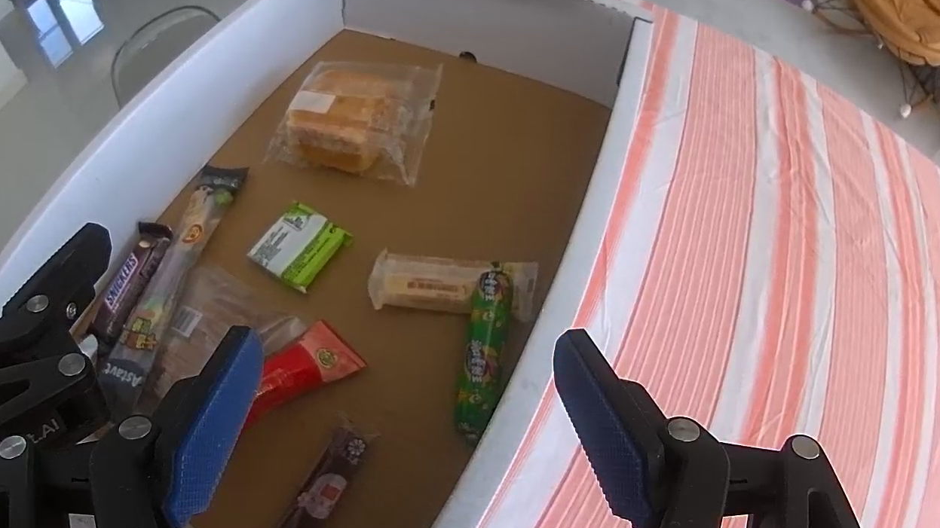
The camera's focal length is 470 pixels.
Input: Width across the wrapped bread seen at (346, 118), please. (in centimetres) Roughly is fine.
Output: 11 cm
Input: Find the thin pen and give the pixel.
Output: I can't spot any thin pen.
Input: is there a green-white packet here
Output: Yes
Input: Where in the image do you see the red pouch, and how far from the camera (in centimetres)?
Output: (307, 367), 24 cm
